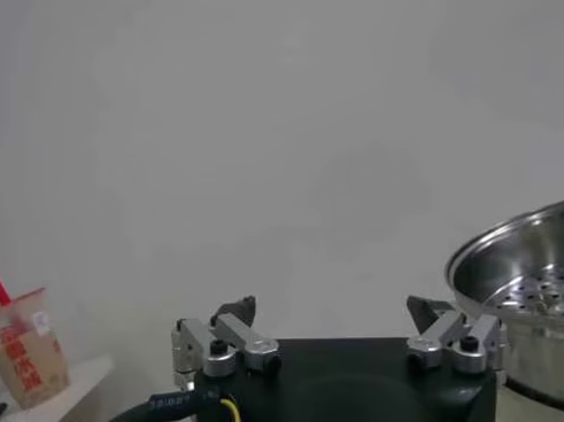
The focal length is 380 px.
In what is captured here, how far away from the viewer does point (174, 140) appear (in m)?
0.61

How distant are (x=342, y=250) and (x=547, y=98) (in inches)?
16.10

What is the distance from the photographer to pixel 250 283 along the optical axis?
0.63 metres

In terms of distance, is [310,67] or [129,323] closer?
[310,67]

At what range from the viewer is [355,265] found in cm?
61.5

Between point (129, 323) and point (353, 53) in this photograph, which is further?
point (129, 323)

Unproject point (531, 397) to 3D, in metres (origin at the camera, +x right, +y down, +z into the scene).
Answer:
(0.190, 0.143, 0.270)

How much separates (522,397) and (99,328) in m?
0.62

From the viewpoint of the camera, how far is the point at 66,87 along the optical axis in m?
0.61

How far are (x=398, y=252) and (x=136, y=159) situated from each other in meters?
0.45

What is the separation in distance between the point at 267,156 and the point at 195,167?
0.377 feet

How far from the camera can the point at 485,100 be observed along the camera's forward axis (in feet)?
1.88

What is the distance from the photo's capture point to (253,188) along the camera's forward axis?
0.61 m

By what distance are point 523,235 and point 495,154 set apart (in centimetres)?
19.2

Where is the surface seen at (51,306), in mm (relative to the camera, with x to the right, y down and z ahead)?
(-380, 159, 650)

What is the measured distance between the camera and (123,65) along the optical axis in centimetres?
60.2

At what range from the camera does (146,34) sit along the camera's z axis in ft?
1.95

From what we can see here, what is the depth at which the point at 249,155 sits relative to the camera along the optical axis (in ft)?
1.99

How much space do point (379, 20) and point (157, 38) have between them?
1.119 ft

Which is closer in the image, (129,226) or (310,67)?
(310,67)

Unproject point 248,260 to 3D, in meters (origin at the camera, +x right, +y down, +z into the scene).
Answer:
(-0.053, 0.082, 0.625)
